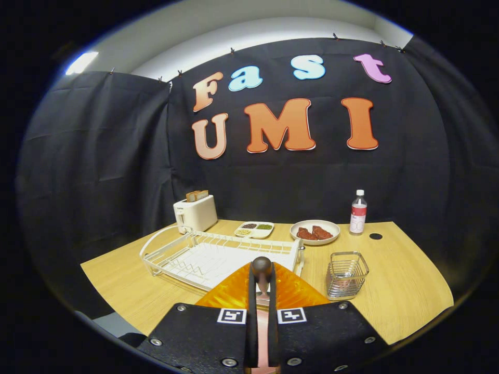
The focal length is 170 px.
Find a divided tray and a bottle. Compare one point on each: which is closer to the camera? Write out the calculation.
Divided tray: at (254, 229), depth ≈ 68.9 cm
Bottle: at (358, 212), depth ≈ 53.0 cm
Comparison: 53.0 < 68.9
Answer: bottle
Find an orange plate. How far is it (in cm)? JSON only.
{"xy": [231, 293], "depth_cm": 9.2}
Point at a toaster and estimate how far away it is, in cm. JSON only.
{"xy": [194, 213], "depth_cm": 64.3}
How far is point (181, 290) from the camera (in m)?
0.322
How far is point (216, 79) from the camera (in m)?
0.832
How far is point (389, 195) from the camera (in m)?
0.633
